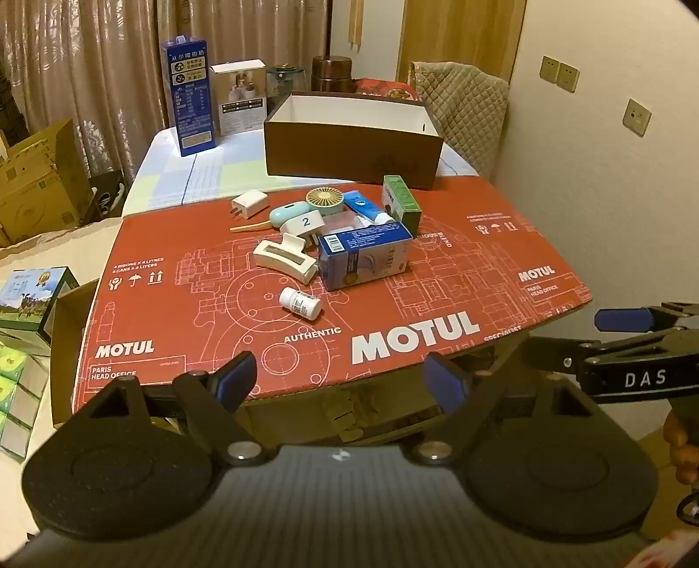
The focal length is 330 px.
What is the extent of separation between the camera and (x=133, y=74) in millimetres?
1188

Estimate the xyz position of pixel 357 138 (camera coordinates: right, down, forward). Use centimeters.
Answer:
(3.1, -25.7, 56.2)

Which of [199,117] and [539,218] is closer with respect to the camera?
[199,117]

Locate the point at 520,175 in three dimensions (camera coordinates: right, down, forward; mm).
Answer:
(704, -399, 1091)

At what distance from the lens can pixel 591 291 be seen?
34.49 inches

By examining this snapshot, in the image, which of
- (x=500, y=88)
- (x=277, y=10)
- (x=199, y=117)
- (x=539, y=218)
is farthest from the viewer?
(x=277, y=10)

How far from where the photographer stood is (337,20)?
47.98 inches

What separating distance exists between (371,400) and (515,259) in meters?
0.438

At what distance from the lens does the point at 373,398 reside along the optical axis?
0.711 meters

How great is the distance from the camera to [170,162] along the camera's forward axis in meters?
0.668

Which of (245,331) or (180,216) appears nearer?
(245,331)

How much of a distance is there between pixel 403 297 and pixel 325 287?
0.105 metres

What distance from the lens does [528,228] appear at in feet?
1.859

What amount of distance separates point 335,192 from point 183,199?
0.969 feet

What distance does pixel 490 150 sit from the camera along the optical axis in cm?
110.3

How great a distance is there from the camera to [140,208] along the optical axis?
1.775 feet

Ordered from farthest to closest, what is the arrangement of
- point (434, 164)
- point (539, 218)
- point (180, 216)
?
point (539, 218) > point (434, 164) > point (180, 216)

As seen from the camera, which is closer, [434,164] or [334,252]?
[334,252]

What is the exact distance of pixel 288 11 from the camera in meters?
1.215

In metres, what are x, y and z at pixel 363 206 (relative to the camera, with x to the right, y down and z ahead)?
(0.040, -0.125, 0.560)

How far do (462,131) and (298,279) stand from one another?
934 millimetres

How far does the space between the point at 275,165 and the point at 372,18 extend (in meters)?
0.830

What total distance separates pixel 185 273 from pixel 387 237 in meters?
0.290
